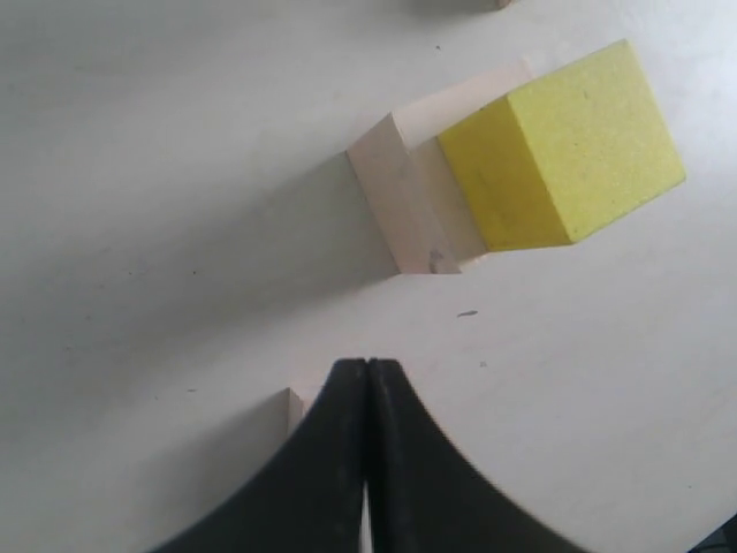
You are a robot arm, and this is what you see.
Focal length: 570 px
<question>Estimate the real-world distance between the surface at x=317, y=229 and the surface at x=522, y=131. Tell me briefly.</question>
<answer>It's about 14.7 cm.</answer>
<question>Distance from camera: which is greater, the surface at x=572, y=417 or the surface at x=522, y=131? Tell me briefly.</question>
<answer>The surface at x=572, y=417 is more distant.</answer>
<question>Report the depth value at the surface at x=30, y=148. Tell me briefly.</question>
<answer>It's roughly 28.1 cm from the lens.</answer>
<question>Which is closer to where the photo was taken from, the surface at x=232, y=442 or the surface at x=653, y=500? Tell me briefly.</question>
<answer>It's the surface at x=232, y=442.</answer>
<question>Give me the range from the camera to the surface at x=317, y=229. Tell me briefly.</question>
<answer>That's 32.1 cm.</answer>
